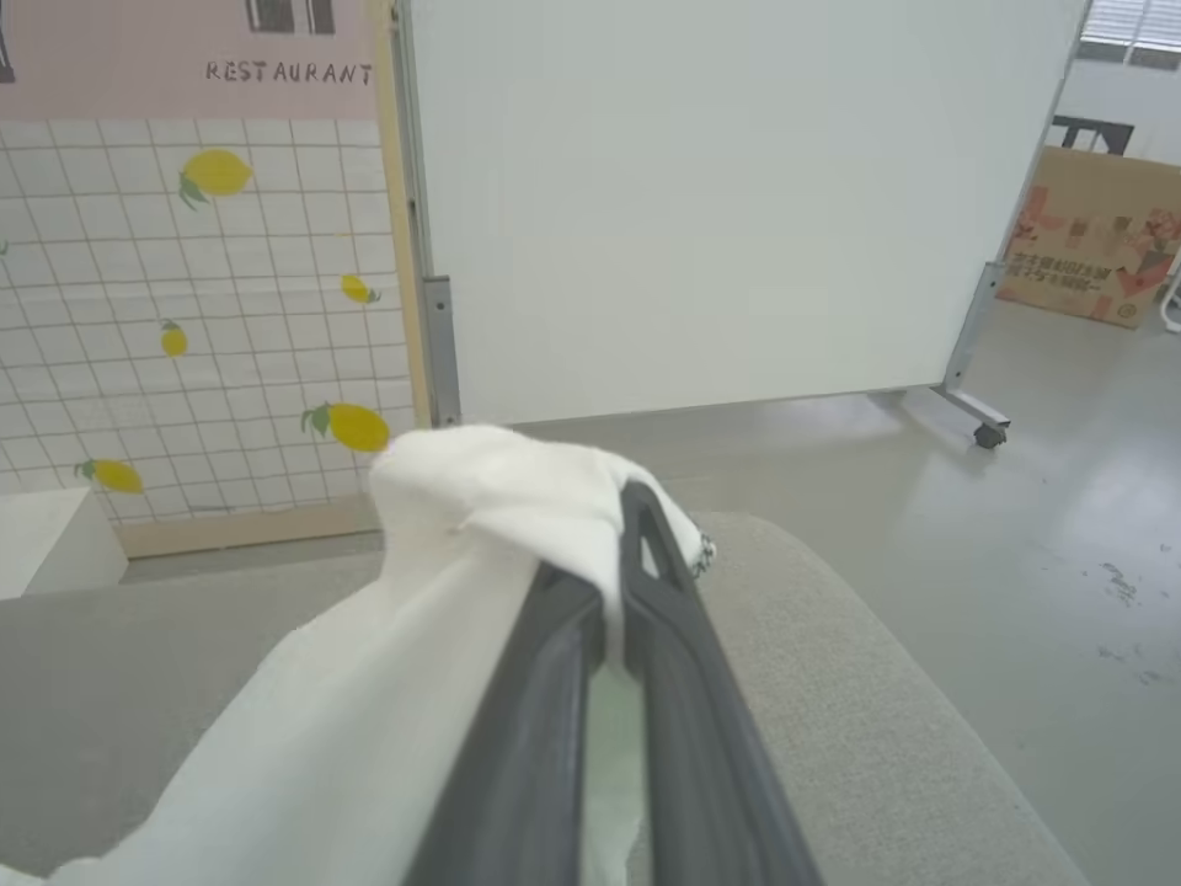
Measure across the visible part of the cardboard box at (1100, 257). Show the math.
Actual span ≈ 50.9 cm
Edges: (1086, 318), (1125, 157)
Span in the image = √((1125 - 1086)² + (318 - 157)²) = 166 px
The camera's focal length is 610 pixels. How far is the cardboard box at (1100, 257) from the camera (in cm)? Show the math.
Depth = focal length × actual span / span in the image = 610 × 50.9 / 166 = 187.0 cm
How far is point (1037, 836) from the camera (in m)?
0.33
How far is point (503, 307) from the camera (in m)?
1.02
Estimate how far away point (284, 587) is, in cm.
42.9
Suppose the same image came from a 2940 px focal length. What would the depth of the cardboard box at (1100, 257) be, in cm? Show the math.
Depth = focal length × actual span / span in the image = 2940 × 50.9 / 166 = 901.5 cm
